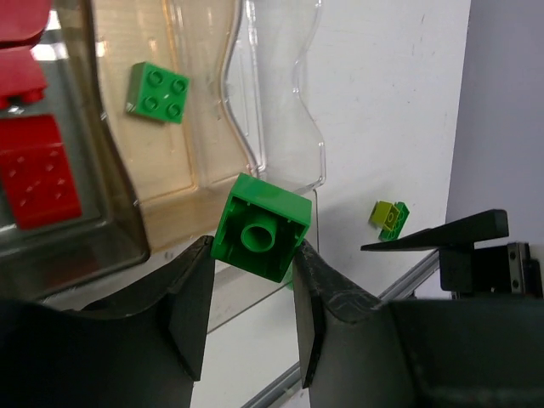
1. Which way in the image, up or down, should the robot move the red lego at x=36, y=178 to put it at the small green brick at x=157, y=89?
up
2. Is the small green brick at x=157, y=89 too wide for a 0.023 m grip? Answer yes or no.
yes
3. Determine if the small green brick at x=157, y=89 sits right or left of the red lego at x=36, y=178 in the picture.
right
